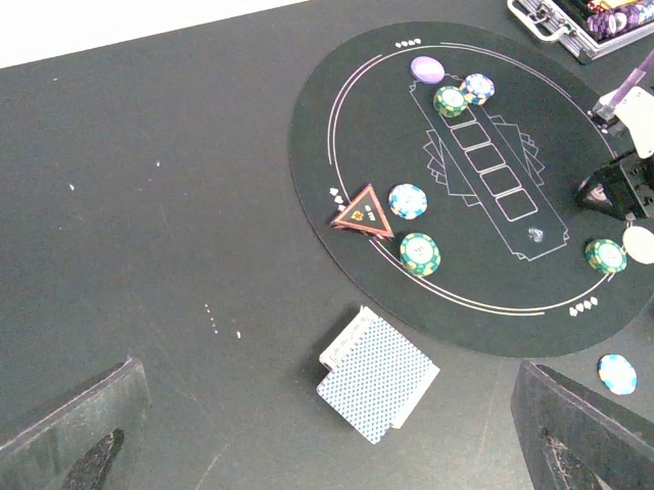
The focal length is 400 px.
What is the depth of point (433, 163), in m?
0.482
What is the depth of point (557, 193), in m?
0.493
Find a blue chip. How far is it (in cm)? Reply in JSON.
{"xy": [477, 89], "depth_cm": 52.6}
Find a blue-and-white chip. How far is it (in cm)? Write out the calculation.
Position in the image: (408, 200)
Opposite edges: (393, 188), (420, 215)
Apparent size = √((420 - 393)² + (215 - 188)²) = 38 px
Real size ≈ 4.2 cm
Distance from the camera = focal length · real size / apparent size = 400 · 4.2 / 38 = 44.2 cm
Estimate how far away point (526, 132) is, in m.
0.527
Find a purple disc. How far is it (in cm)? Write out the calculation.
Position in the image: (428, 69)
Opposite edges: (411, 70), (444, 70)
Apparent size = 444 - 411 = 33 px
Real size ≈ 4.7 cm
Distance from the camera = focal length · real size / apparent size = 400 · 4.7 / 33 = 57.0 cm
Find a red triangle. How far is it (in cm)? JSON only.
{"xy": [363, 213], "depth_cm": 42.6}
